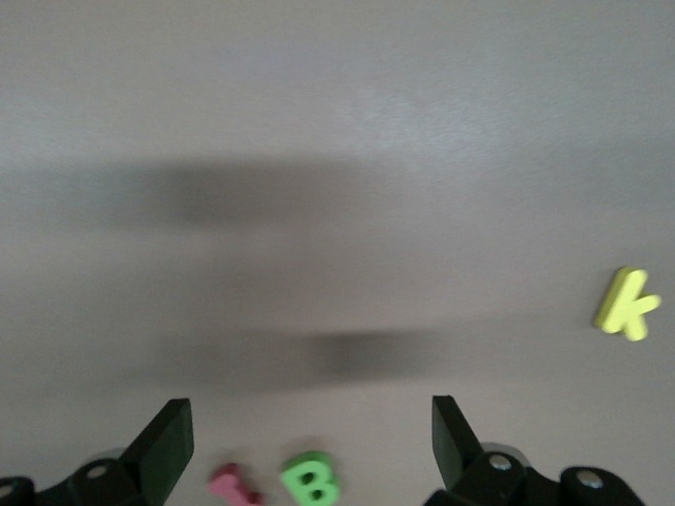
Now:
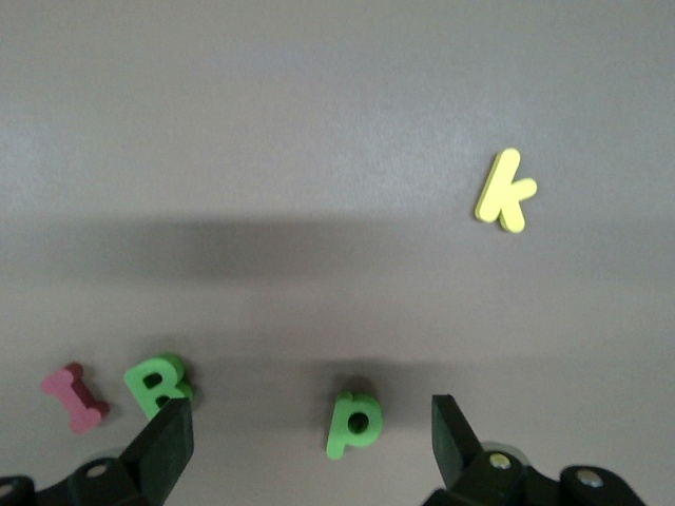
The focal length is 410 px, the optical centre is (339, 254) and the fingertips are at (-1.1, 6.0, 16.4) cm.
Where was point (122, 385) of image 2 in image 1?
[276, 480]
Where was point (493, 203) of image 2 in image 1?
[616, 318]
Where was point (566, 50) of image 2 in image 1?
out of view
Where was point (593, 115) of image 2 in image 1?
out of view
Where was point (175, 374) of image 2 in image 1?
[327, 472]
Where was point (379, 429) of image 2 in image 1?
out of view
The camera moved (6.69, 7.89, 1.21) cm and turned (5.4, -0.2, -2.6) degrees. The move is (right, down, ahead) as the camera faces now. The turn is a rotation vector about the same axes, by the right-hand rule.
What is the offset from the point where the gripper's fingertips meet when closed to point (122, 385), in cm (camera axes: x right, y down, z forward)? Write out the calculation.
In image 1: (276, 480)
Lens distortion: small
With the camera's turn undone = (276, 480) rotated by (-5.4, 0.2, 2.6) degrees = (262, 530)
Parallax in y = 530 - 385 = 145 px
Pixels from centre = 530 - 254 = 276 px
Depth = (focal length * move down - pixels from centre * move ahead) / parallax = (410 * 7.89 - 276 * 1.21) / 145 = (3234.9 - 333.96) / 145 = 2900.94 / 145 = 20.0 cm
Right of the camera ~ -10.7 cm
Down from the camera ~ 6.5 cm
Offset = (right, down, depth) - fingertips = (-10.7, 6.5, 20.0) - (-1.1, 6.0, 16.4) = (-9.6, 0.5, 3.6) cm
Between the fingers? no
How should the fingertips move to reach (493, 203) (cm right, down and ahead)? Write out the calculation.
In image 1: (616, 318)
Lens distortion: small
With the camera's turn undone = (616, 318) rotated by (-5.4, 0.2, 2.6) degrees = (620, 371)
Parallax in y = 371 - 203 = 168 px
Pixels from centre = 371 - 254 = 117 px
Depth = (focal length * move down - pixels from centre * move ahead) / parallax = (410 * 7.89 - 117 * 1.21) / 168 = (3234.9 - 141.57) / 168 = 3093.33 / 168 = 18.4 cm
Right of the camera = (x - centre x) * depth / focal length = (493 - 339) * 18.4 / 410 = 6.9 cm
Down from the camera = (y - centre y) * depth / focal length = (203 - 254) * 18.4 / 410 = -2.3 cm
Offset = (right, down, depth) - fingertips = (6.9, -2.3, 18.4) - (-1.1, 6.0, 16.4) = (8.0, -8.3, 2.0) cm
Between the fingers? no
